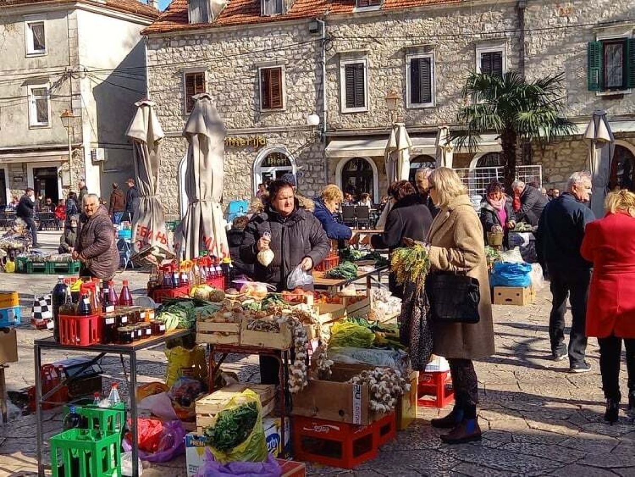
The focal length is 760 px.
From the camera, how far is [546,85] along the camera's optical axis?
19.8m

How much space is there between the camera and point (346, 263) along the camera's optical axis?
780cm

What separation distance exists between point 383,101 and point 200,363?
20.5 metres

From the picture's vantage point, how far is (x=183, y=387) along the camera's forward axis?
5.52 metres

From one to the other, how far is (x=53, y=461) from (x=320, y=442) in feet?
5.59

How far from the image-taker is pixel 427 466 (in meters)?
4.76

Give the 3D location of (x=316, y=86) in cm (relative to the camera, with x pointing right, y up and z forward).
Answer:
(-5, 520, 2611)

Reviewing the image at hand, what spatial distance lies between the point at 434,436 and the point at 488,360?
233 cm

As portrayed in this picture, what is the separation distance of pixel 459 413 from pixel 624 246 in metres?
1.65

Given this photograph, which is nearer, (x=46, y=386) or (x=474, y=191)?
(x=46, y=386)

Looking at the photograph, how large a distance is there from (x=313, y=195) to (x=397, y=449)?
21498mm

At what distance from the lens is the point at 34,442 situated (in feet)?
17.8

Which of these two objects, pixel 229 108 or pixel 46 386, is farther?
pixel 229 108

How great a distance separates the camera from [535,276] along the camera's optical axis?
37.8ft

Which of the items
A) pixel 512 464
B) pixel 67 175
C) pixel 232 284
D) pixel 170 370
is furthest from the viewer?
pixel 67 175

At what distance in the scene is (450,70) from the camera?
24.6 meters

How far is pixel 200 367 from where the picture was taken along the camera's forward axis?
5953 mm

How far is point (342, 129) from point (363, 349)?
21006mm

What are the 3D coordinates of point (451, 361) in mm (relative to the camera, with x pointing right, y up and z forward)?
(895, -823, 5090)

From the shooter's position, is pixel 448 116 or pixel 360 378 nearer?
pixel 360 378

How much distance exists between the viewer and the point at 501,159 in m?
19.2

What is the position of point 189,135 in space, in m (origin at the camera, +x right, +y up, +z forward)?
(-1.56, 1.26, 9.32)

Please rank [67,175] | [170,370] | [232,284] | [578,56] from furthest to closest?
1. [67,175]
2. [578,56]
3. [232,284]
4. [170,370]
